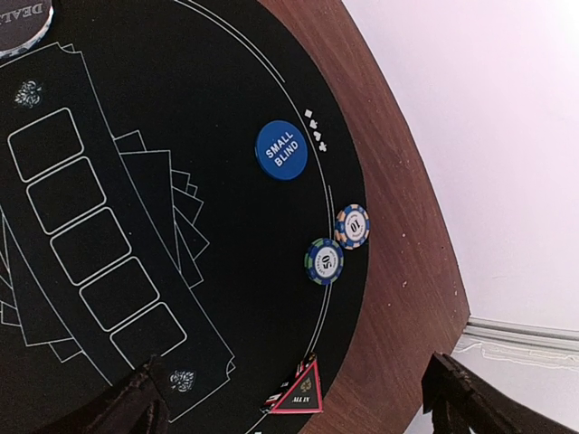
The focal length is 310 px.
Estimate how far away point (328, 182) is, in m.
0.27
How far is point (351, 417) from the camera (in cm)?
29.2
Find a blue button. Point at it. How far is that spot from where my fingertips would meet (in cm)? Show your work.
Where the fingertips would meet: at (298, 379), depth ≈ 9.2 cm
Blue button: at (280, 146), depth ≈ 24.0 cm
Forward = object depth - fingertip depth = 24.0 - 9.2 = 14.8 cm
Right of the fingertips ≈ -1.2 cm
Down from the fingertips ≈ -10.8 cm
Total distance = √(forward² + right² + down²) = √(14.8² + (-1.2)² + (-10.8)²) = 18.4 cm
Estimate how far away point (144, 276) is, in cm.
18.0
